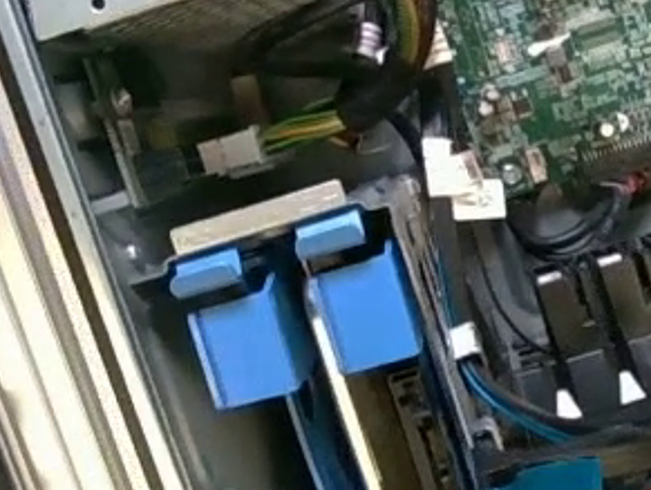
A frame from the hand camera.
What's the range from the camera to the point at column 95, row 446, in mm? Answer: 410 millimeters
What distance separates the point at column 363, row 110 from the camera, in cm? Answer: 28 centimeters
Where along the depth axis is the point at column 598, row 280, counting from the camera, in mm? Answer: 276 millimeters
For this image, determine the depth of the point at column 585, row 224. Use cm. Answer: 33 centimeters
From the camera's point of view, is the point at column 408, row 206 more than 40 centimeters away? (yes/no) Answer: no
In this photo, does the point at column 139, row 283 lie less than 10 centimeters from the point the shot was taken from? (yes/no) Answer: no
